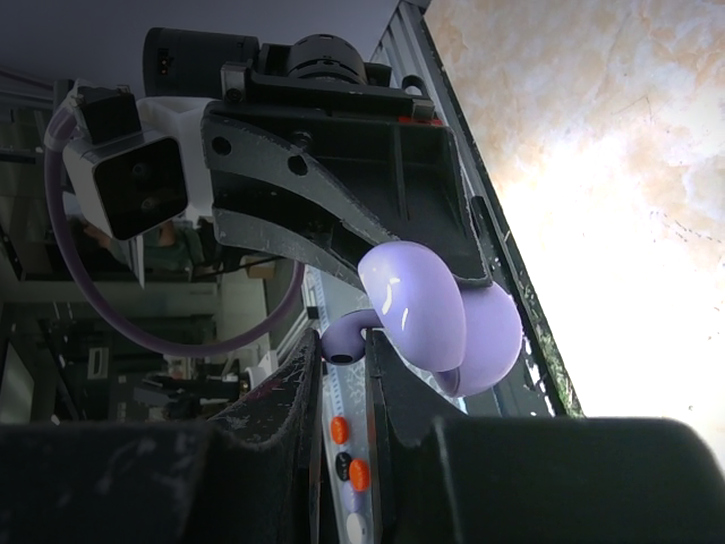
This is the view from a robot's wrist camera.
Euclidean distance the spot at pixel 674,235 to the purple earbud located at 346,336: 288mm
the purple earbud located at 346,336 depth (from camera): 139mm
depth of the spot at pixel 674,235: 311mm
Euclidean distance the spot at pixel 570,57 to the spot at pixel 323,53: 266mm
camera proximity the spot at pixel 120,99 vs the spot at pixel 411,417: the spot at pixel 411,417
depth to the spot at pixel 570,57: 391mm
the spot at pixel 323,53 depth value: 241mm
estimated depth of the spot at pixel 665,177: 317mm
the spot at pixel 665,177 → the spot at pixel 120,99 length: 346mm
